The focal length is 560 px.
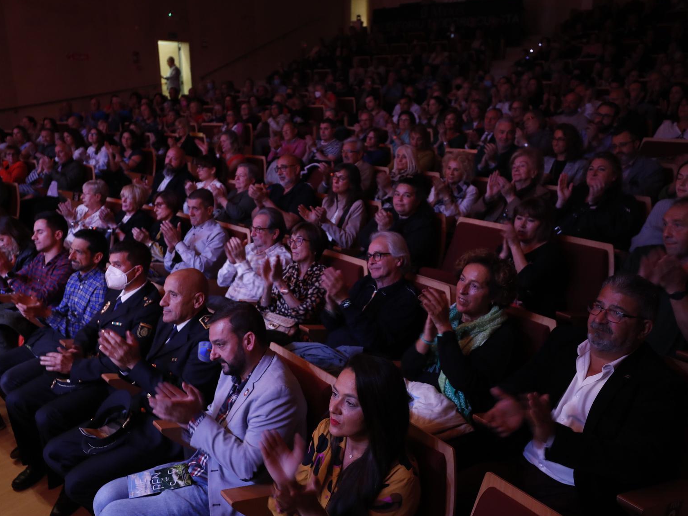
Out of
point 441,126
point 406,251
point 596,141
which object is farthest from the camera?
point 441,126

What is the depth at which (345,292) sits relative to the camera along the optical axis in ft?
8.06

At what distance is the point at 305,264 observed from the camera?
8.70ft

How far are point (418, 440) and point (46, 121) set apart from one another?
7.18m

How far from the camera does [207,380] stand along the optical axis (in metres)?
1.96

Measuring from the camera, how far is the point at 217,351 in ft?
5.54

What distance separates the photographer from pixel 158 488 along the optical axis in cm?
166

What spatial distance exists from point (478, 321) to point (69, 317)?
6.21 ft

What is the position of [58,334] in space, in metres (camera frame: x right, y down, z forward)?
(-1.33, 0.36, 2.55)

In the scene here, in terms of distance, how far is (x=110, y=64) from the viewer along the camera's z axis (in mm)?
10770

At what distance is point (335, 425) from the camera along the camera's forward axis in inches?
52.0

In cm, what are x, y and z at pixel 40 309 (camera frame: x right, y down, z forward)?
(-145, 25, 260)

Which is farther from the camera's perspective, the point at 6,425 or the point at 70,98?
the point at 70,98

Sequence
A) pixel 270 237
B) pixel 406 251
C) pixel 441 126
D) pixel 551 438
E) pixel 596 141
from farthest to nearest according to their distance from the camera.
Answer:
pixel 441 126
pixel 596 141
pixel 270 237
pixel 406 251
pixel 551 438

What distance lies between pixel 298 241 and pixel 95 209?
1985 millimetres

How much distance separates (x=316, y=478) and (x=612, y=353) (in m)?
0.89

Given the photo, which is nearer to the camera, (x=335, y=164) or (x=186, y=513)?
(x=186, y=513)

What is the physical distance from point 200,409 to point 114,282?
3.59ft

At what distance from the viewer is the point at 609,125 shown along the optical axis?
165 inches

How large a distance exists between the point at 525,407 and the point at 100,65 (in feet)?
36.9

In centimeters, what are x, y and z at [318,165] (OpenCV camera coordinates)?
(-21, -77, 464)

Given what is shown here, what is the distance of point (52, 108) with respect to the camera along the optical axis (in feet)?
32.4

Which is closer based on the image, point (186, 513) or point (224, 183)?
point (186, 513)
